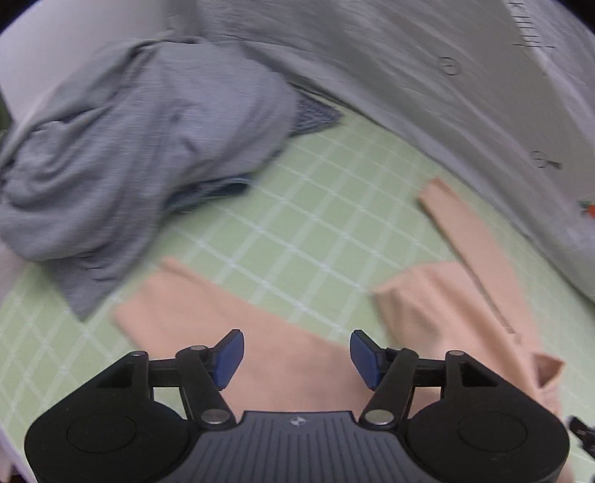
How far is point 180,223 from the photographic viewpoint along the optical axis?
0.273 metres

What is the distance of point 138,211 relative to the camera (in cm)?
22.3

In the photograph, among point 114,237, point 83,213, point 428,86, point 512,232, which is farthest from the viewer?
point 512,232

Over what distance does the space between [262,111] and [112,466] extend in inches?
12.70

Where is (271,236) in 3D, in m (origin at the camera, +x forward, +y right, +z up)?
(0.281, -0.027, 0.031)

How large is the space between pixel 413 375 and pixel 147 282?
0.244m

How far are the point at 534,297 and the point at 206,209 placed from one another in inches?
18.75

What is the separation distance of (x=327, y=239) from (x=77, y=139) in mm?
273

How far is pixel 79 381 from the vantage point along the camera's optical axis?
185 millimetres

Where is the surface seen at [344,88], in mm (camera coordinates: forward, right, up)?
(396, 81, 305)

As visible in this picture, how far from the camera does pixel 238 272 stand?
26.0cm

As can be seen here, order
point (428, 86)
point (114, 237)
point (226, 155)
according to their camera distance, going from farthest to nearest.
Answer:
point (428, 86), point (226, 155), point (114, 237)

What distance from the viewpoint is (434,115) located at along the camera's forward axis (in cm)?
34.1

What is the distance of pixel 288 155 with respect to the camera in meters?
0.338

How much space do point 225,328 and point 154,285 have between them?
8.2 cm

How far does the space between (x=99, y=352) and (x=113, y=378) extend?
185 mm

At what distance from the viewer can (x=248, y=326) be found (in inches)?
9.40

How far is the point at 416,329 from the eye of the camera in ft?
0.816

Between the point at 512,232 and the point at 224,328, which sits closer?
the point at 224,328

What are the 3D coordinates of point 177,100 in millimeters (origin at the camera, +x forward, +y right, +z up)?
(224, -121, 169)

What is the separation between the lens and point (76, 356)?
7.66 inches

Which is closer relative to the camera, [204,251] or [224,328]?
[224,328]

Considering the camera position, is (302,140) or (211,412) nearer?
(211,412)
